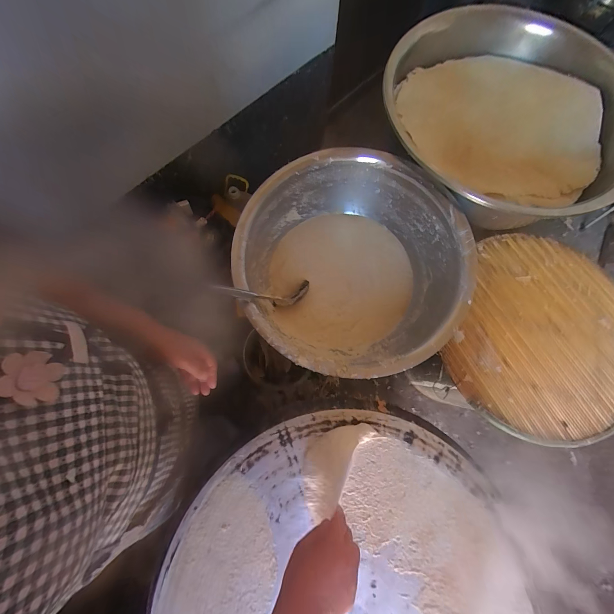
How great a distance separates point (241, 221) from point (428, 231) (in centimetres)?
49.5

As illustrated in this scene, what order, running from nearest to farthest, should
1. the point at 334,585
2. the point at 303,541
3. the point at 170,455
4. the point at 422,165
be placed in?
the point at 334,585 < the point at 303,541 < the point at 170,455 < the point at 422,165

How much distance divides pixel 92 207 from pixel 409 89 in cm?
105.7

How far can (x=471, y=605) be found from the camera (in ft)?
1.38

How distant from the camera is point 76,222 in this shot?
2.983 ft

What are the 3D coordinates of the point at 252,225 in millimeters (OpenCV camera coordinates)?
(-133, -201, 649)

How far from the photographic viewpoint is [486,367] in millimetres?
708

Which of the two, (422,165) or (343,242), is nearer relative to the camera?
(422,165)

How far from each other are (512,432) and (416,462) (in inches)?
15.10

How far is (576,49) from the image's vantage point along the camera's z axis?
70.4 centimetres

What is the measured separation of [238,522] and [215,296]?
668 millimetres

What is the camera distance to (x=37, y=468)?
0.589 feet

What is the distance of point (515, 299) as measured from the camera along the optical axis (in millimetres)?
767

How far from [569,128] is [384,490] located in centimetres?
100.1

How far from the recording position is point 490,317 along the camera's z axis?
29.44 inches

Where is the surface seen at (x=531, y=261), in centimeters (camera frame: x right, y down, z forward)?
(67.1, -13.5, 78.9)

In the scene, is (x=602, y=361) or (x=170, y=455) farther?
(x=602, y=361)

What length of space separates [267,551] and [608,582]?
1582mm

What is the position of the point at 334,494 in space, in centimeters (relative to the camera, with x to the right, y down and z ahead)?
(4.5, 30.7, 43.1)

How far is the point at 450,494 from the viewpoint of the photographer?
470mm

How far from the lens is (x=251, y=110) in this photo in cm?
95.7

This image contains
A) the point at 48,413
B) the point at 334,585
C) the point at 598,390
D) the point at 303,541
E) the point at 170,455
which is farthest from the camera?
the point at 598,390

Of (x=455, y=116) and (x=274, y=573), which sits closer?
(x=274, y=573)
